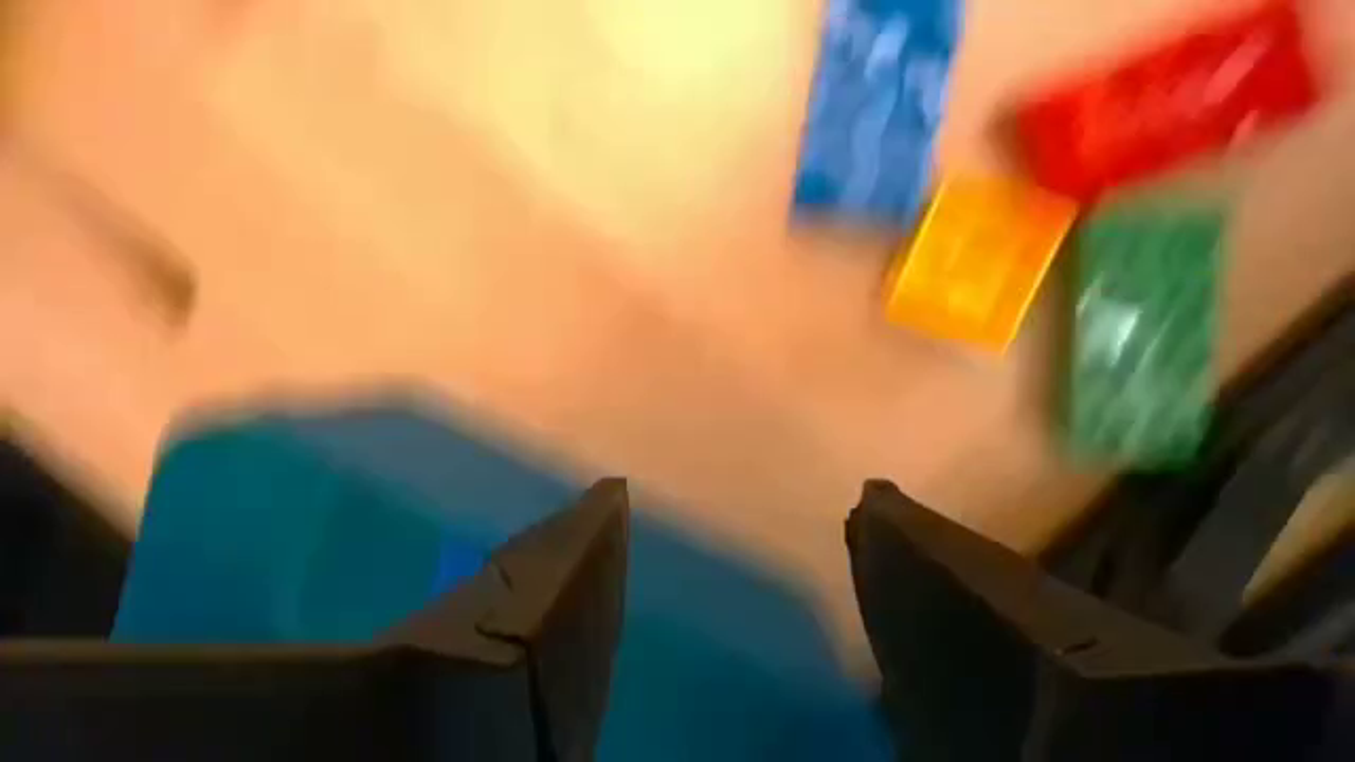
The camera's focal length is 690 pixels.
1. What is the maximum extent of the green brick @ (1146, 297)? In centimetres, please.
6.6cm
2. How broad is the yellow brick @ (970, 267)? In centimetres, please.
3.1cm
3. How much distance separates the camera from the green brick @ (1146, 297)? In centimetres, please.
16.6cm
